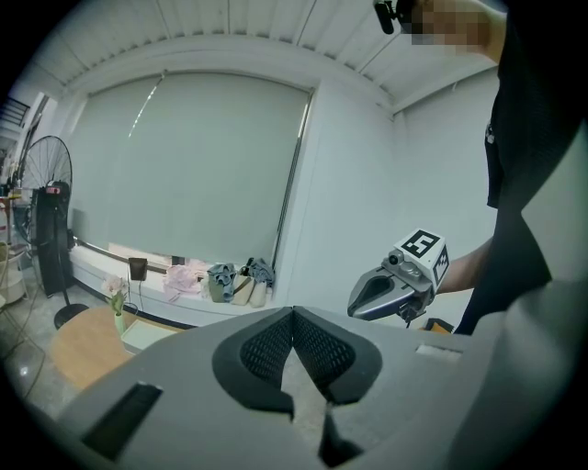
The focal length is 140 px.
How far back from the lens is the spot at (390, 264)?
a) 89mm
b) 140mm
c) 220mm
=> c
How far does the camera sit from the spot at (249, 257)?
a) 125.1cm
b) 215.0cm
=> a
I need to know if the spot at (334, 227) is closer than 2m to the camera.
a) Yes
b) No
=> a
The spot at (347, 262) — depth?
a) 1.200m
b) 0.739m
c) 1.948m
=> a
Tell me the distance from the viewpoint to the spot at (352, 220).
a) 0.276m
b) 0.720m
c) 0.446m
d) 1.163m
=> d
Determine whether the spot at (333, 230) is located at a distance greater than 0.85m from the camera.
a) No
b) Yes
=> b
